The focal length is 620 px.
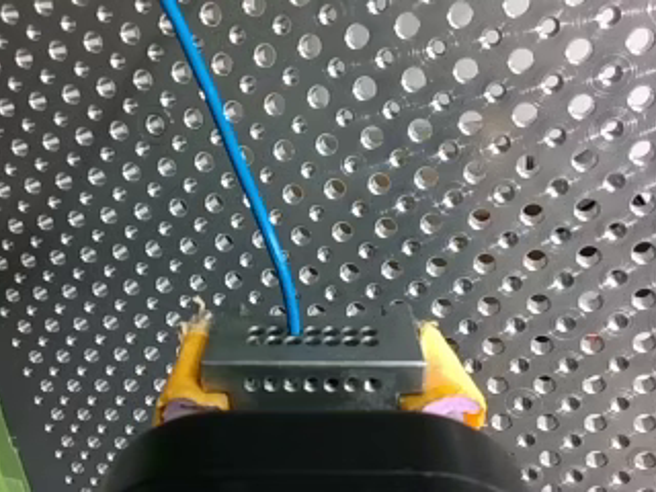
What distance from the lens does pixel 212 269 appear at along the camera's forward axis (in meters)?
0.30

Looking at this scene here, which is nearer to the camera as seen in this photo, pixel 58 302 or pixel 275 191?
pixel 275 191

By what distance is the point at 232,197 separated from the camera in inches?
11.32

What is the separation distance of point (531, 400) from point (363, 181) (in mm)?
127

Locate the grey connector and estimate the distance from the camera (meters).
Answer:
(312, 349), 0.114 meters

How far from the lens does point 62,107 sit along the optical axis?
11.60 inches

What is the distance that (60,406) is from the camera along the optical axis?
1.210ft

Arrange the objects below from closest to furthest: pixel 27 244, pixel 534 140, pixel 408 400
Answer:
1. pixel 408 400
2. pixel 534 140
3. pixel 27 244

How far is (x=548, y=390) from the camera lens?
28.3 centimetres

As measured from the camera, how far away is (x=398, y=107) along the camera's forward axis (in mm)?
257

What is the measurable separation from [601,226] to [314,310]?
13.1 centimetres

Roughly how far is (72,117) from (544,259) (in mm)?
226

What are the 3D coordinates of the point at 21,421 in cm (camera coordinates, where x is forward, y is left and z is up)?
(38.3, 19.5, -11.1)

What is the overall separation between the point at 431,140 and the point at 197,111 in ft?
0.35

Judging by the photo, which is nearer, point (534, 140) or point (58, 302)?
point (534, 140)

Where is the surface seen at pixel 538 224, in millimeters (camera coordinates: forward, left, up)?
(257, -86, 9)

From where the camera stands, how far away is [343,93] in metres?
0.26

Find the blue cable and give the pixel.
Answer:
[242,171]

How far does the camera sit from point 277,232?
288mm
